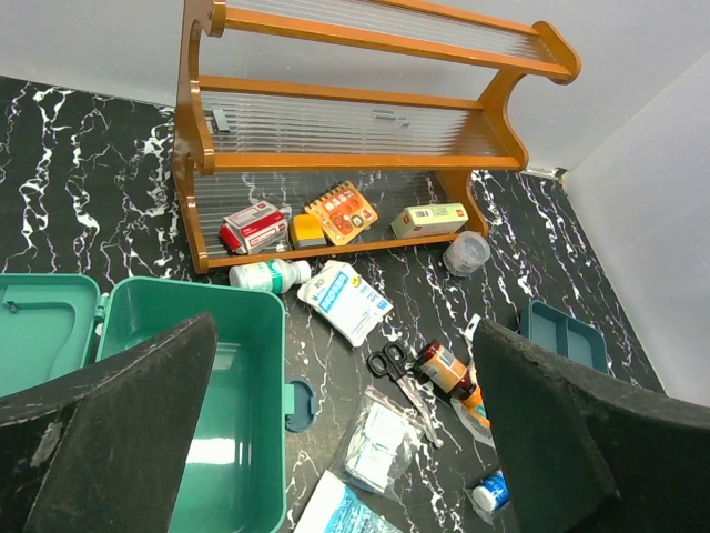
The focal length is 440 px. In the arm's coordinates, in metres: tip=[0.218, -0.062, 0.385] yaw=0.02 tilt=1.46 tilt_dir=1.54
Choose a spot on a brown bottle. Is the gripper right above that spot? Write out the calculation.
Brown bottle: at (437, 361)
Where the gripper would land: (203, 475)
Offset right in the picture: about 0.265 m
Offset up in the picture: about 0.147 m
Picture right, in the arm's axes = (cos(yaw), sin(yaw)) = (cos(0.02), sin(0.02)) = (1.000, 0.020)
Picture up, in the arm's axes = (-sin(yaw), cos(yaw)) = (-0.020, 1.000)
Move = offset right * picture right + offset up * picture up = 0.265 * (1.000, 0.020) + 0.147 * (-0.020, 1.000) = (0.262, 0.152) m
Target = tip + move = (0.218, -0.062) + (0.262, 0.152) = (0.480, 0.090) m
Distance to move = sqrt(0.262^2 + 0.152^2) = 0.303 m
Lined up (within 0.02 m)? 0.303 >= 0.02, so no
